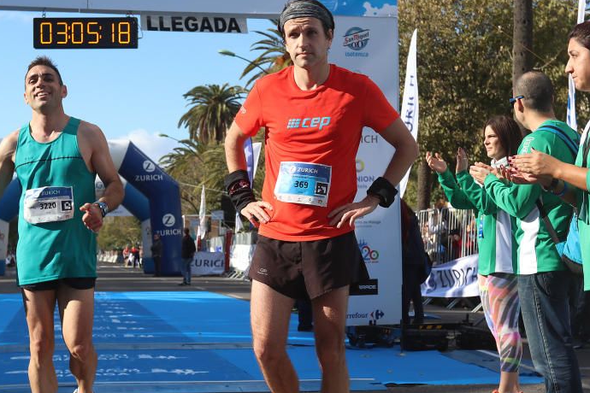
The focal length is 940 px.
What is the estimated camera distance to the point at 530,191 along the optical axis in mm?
5154

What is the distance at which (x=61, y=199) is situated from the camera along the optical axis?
5.10 m

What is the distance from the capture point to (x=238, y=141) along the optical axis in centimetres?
470

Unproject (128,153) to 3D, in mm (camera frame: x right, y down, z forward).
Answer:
(-6616, -1717, 37532)

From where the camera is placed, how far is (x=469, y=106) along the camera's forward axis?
30.5 metres

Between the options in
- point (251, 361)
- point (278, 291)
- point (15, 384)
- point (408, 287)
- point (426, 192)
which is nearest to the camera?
point (278, 291)

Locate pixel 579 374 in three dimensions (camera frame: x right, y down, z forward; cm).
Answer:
(153, 96, 508)

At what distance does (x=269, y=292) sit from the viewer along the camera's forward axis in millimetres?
4397

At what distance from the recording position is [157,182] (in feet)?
124

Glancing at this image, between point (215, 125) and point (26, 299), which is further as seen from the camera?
point (215, 125)

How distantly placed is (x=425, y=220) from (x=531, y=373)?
13.5m

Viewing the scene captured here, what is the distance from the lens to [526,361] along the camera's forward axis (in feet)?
31.0

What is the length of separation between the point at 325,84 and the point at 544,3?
1125 inches

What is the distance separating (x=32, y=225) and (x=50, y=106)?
675 millimetres

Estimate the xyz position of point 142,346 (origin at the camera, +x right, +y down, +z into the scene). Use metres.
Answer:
(-1.77, 1.74, 10.92)

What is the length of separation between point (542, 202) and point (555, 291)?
0.50 meters

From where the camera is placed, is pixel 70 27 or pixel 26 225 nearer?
pixel 26 225

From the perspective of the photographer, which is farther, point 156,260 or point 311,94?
point 156,260

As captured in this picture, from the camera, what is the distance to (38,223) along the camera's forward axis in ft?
16.6

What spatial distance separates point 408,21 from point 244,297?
12360mm

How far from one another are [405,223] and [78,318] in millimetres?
7336

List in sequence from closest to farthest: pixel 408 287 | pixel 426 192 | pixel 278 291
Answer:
1. pixel 278 291
2. pixel 408 287
3. pixel 426 192

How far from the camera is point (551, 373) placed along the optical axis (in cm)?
506
